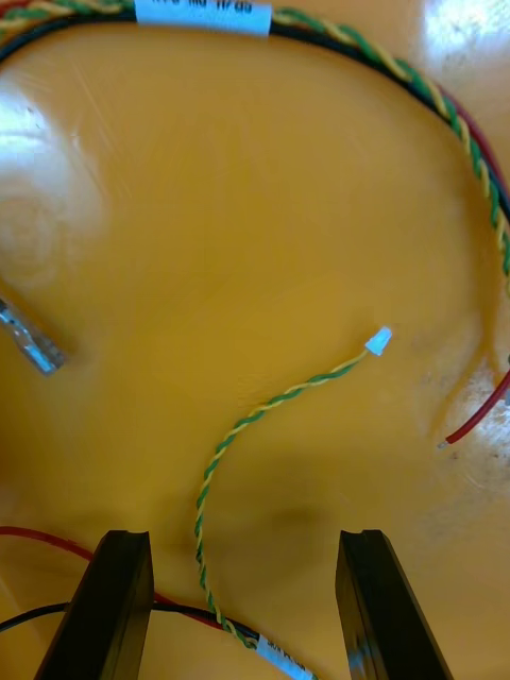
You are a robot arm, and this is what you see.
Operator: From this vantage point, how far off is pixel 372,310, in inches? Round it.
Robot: roughly 4 in
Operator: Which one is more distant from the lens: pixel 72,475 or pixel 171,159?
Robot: pixel 72,475
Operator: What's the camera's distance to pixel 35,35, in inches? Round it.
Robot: roughly 3 in
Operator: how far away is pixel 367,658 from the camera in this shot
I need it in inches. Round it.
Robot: roughly 3 in
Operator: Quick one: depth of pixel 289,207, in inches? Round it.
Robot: roughly 3 in
